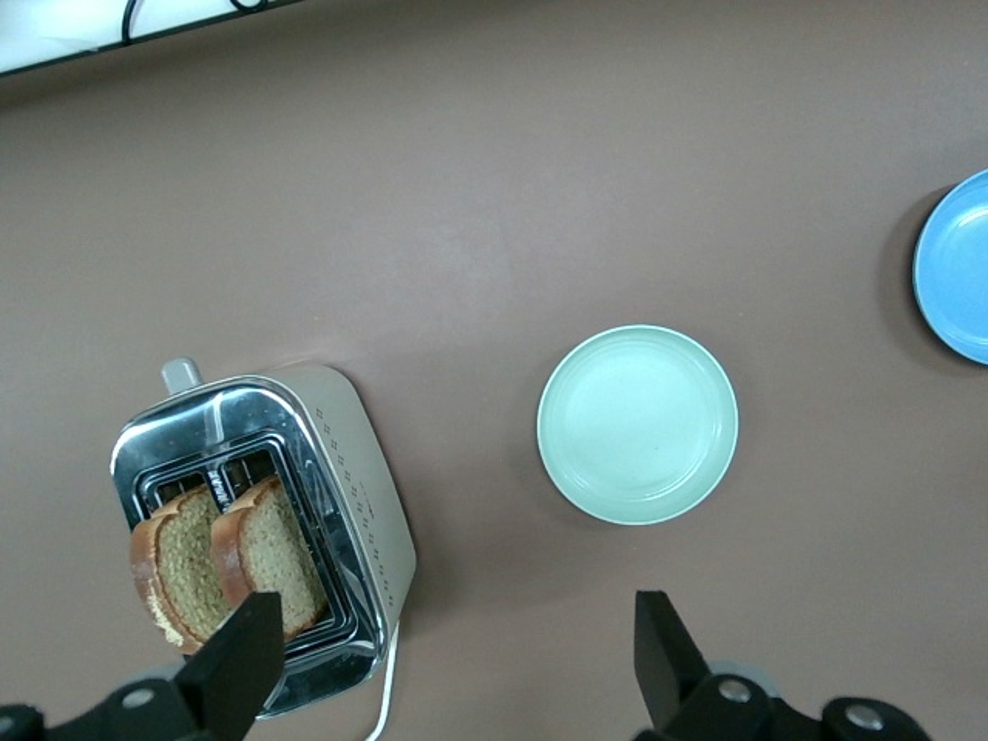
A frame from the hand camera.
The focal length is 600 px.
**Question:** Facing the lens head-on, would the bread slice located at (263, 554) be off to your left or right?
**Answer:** right

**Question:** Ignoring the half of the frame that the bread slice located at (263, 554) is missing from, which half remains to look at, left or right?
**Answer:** left

